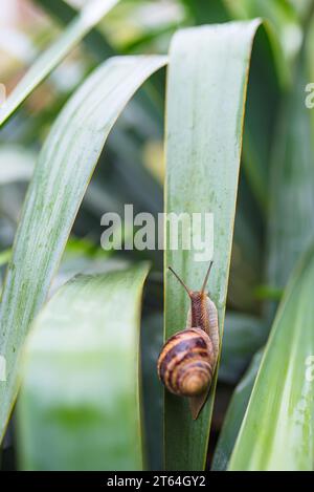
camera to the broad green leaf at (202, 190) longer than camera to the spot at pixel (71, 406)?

Yes

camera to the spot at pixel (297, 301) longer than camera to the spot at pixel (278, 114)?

No

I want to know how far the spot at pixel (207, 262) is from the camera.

37.3cm

